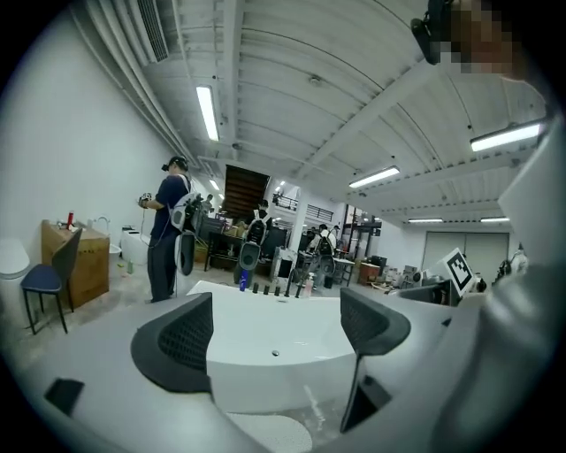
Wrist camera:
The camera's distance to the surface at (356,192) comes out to 3.7 m.
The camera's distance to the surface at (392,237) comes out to 4.5 m.
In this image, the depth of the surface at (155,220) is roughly 1.0 m.
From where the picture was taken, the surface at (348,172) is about 2.7 m away.
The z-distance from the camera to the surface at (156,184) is 2.3 m.
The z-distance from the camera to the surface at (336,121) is 1.6 m.
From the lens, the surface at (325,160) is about 2.6 m away.
